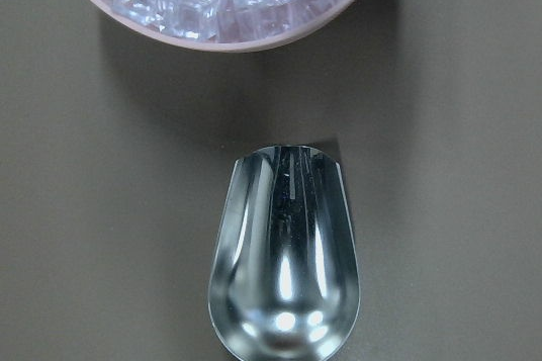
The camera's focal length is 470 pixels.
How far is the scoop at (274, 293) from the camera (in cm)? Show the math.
Actual size ~ 9.7 cm
Opposite edges: (208, 293), (359, 293)
Apparent size = 359 - 208 = 151 px
Distance = focal length * actual size / apparent size = 470 * 9.7 / 151 = 30.2 cm
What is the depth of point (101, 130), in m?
0.328
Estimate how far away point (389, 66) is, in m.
0.324
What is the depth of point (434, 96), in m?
0.325
